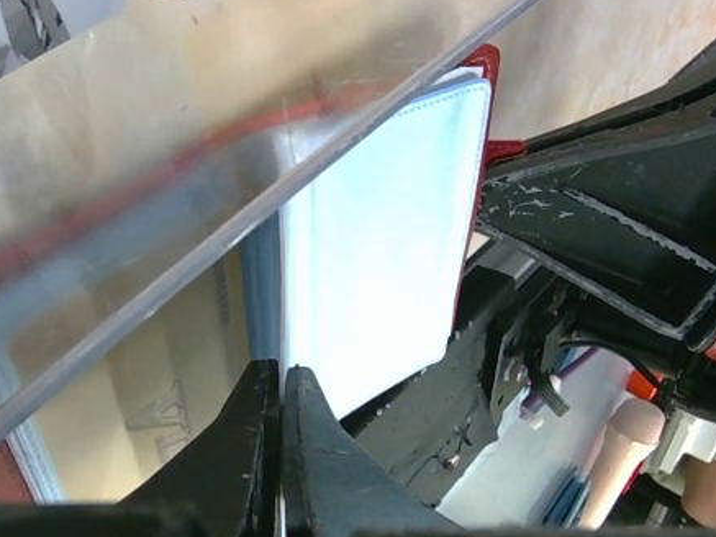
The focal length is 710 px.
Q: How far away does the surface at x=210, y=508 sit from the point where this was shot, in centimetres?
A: 7.4cm
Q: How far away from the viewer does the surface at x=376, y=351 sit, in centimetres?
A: 20.6cm
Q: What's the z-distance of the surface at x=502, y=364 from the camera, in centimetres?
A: 34.6cm
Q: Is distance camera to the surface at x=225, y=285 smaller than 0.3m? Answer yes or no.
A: Yes
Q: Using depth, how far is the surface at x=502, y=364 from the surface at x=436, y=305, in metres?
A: 0.141m
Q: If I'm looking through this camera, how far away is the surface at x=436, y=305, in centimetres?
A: 21.7cm
